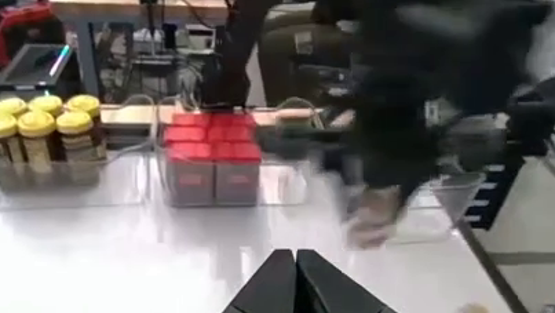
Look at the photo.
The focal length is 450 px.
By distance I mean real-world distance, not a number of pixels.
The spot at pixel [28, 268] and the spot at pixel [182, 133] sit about 27.7 centimetres from each other.
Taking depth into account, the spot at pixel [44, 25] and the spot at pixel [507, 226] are 307.4 centimetres apart.
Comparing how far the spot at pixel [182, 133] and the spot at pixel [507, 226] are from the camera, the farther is the spot at pixel [507, 226].
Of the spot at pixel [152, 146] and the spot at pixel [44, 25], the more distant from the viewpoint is the spot at pixel [44, 25].
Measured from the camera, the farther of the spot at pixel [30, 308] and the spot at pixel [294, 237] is the spot at pixel [294, 237].
